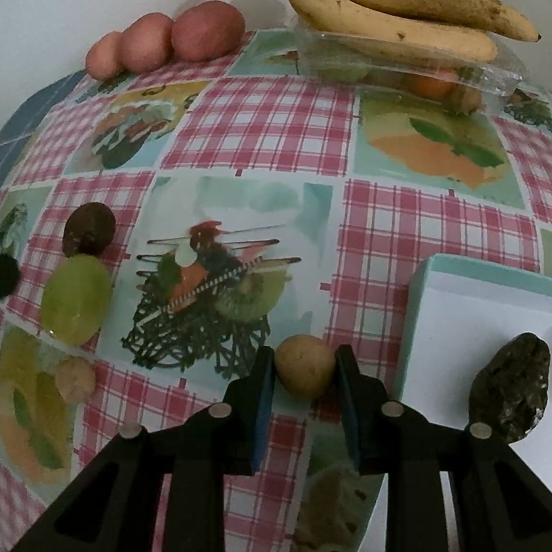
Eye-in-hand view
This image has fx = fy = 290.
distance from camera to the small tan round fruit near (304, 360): 4.0 in
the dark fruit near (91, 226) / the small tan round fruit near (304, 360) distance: 5.4 in
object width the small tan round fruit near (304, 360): 0.9 in
